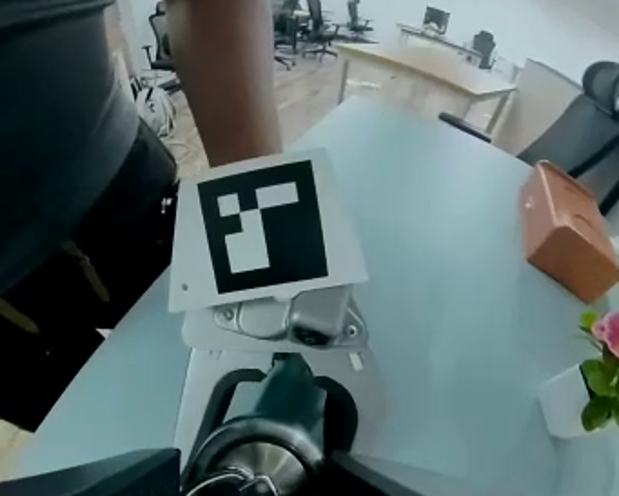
Seen from the camera, the lid at pixel (251,484) lies at a depth of 7.4 cm.
The distance from the camera to the spot at (438,242) comes out to 37.6 cm.
The camera is separated from the spot at (296,347) by 13.9 cm.
From where the picture was taken, the spot at (284,478) is about 8.0 cm away.
From where the picture was taken, the spot at (196,211) is about 11.8 cm away.
